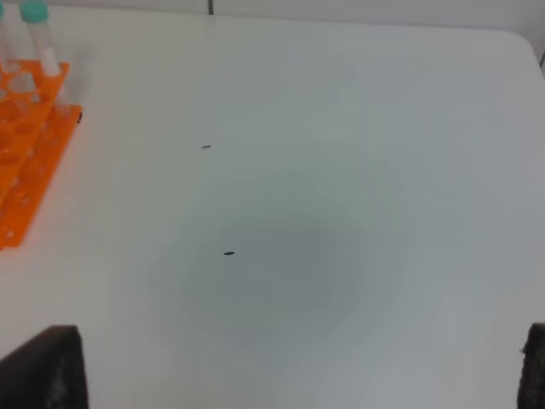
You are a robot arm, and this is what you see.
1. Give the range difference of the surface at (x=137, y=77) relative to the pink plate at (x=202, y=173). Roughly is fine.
I don't see the pink plate anywhere in the frame.
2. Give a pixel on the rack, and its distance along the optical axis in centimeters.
(x=4, y=164), 47 centimeters
